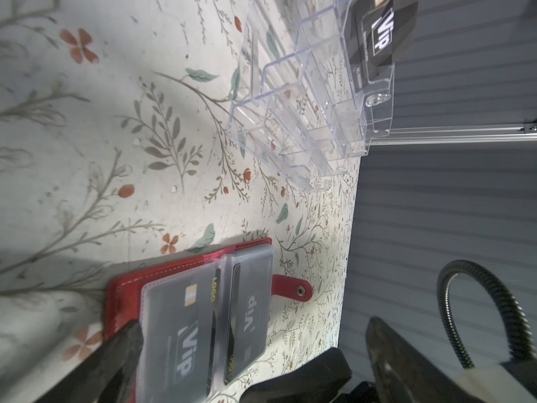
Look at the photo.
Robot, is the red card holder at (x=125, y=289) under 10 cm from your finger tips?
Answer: yes
